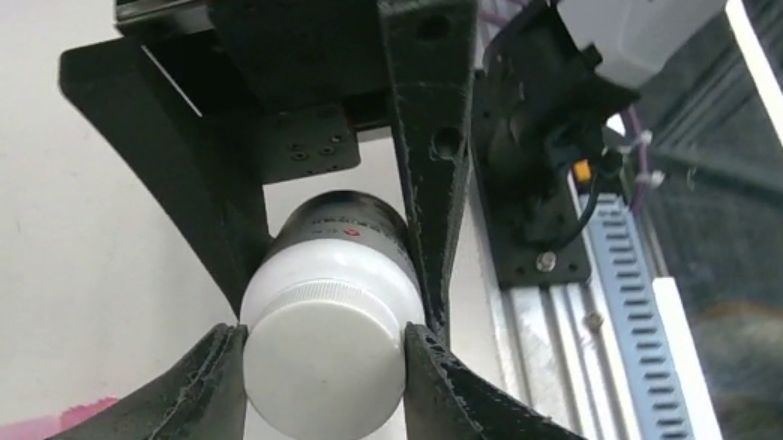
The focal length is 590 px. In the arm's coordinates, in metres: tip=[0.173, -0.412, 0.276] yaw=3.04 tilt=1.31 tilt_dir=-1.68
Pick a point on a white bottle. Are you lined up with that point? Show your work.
White bottle: at (332, 299)
Going straight down, the gripper lands at: (328, 339)
Gap right in the picture ≈ 0.002 m
Gap up in the picture ≈ 0.004 m
Picture right, in the arm's axes = (cos(yaw), sin(yaw)) = (cos(3.04), sin(3.04)) = (-0.995, 0.101)
Picture up, in the arm's axes = (-sin(yaw), cos(yaw)) = (-0.101, -0.995)
Move = gap right * picture right + gap up * picture up = 0.002 * (-0.995, 0.101) + 0.004 * (-0.101, -0.995) = (-0.002, -0.004) m
New position = tip + move = (0.173, -0.412) + (-0.002, -0.004) = (0.171, -0.416) m
Length of the move = sqrt((-0.002)^2 + (-0.004)^2) = 0.004 m
Lined up (within 0.02 m)? 0.004 < 0.02, so yes
